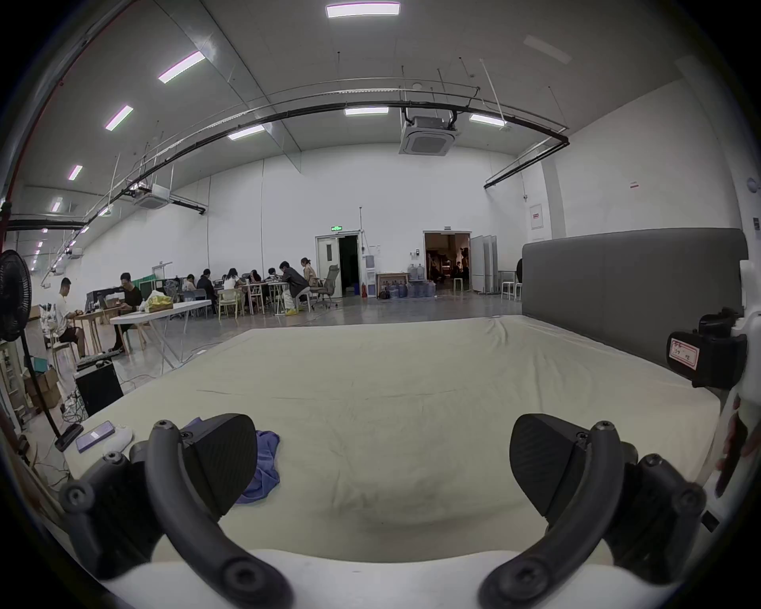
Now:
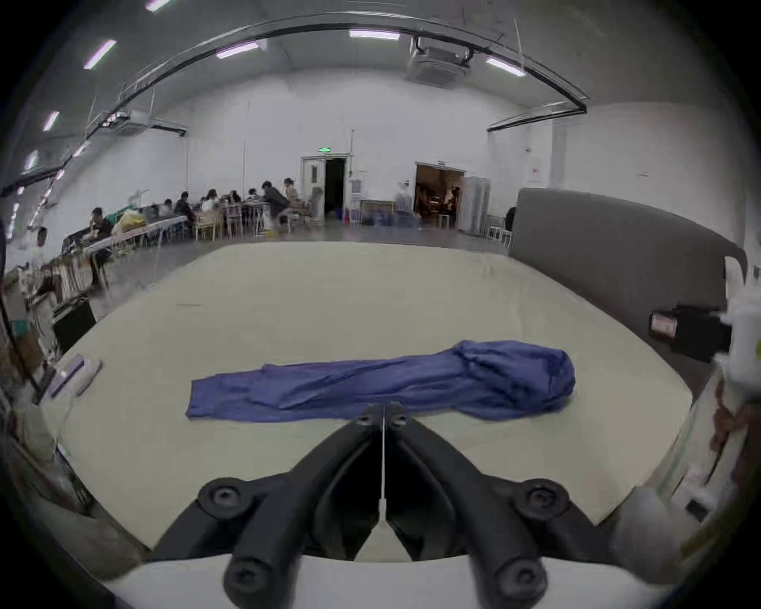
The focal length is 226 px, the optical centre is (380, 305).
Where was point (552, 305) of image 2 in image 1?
[568, 360]
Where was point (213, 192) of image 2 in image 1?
[234, 270]
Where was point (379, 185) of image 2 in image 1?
[391, 258]
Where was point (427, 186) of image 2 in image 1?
[437, 252]
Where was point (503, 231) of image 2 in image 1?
[516, 284]
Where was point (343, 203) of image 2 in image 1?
[359, 279]
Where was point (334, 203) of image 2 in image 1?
[350, 279]
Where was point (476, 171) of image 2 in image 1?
[480, 230]
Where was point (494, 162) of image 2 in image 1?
[496, 217]
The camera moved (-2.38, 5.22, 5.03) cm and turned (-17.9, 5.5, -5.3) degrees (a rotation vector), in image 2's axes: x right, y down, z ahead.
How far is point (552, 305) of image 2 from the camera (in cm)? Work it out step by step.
Same point in image 1: (568, 360)
Lens distortion: too large to triangulate
Depth ≈ 70.2 cm
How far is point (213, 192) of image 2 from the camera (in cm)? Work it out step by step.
Same point in image 1: (234, 270)
Lens distortion: too large to triangulate
Depth ≈ 378.5 cm
